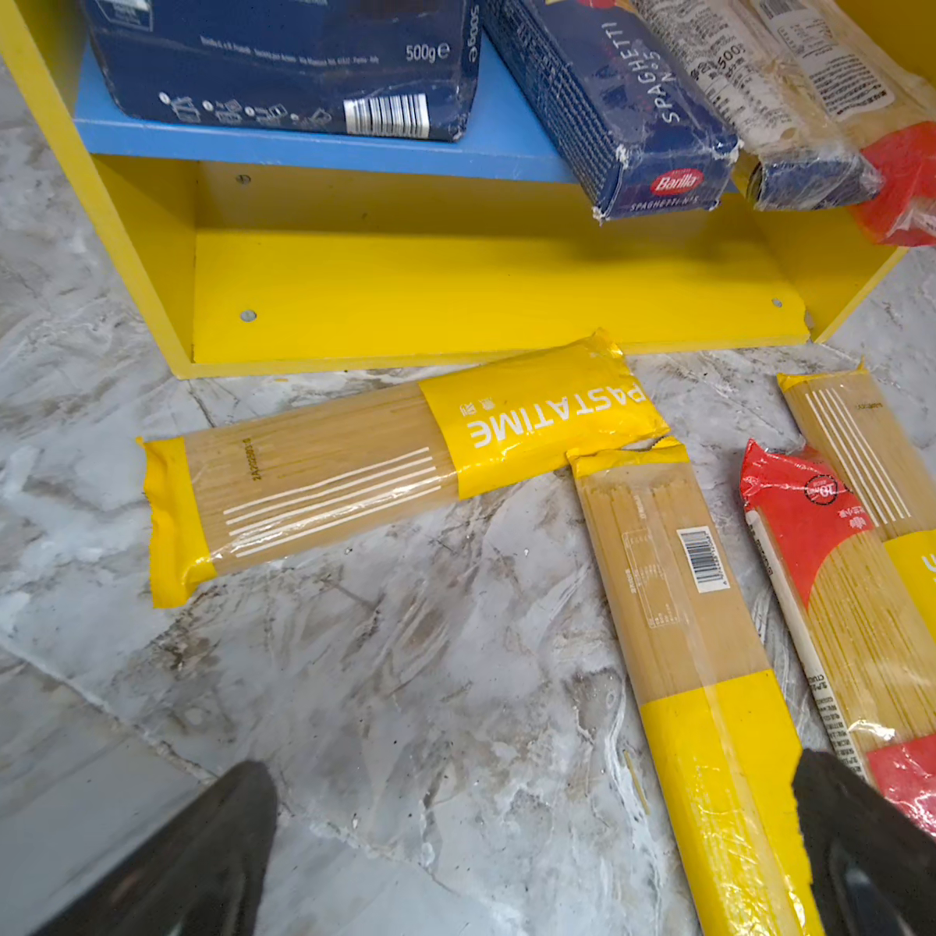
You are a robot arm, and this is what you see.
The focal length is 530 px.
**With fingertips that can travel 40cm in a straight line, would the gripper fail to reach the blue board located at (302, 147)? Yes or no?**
No

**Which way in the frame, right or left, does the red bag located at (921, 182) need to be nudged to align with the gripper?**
Left

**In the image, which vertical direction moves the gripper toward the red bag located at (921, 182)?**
Up

